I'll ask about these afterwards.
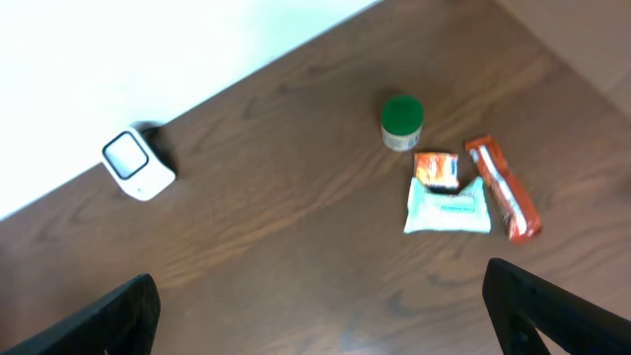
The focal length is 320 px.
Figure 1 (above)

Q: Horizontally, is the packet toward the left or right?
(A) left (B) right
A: B
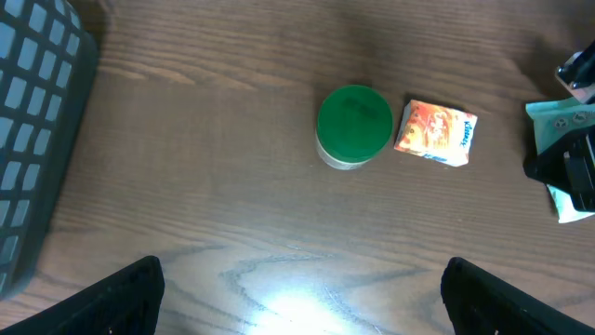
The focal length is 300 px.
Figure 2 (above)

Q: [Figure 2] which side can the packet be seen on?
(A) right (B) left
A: A
